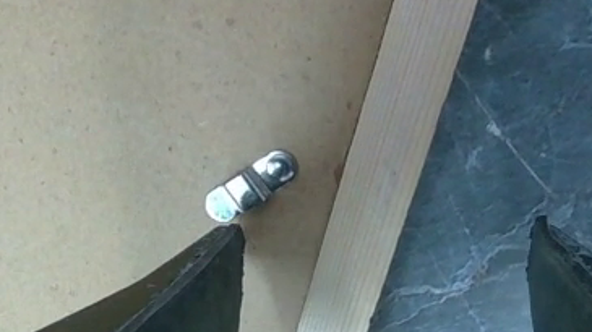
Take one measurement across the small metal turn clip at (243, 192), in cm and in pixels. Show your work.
Real size ≈ 2.5 cm
Edges: (209, 215), (294, 159)
Apparent size = √((294 − 209)² + (215 − 159)²) = 102 px
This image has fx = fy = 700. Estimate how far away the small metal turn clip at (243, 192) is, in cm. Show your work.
Depth = focal length × real size / apparent size = 700 × 2.5 / 102 = 17.2 cm
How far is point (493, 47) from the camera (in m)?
0.149
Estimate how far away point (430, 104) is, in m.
0.152
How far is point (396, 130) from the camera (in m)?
0.154
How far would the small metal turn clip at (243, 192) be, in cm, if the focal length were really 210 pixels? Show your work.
Depth = focal length × real size / apparent size = 210 × 2.5 / 102 = 5.1 cm
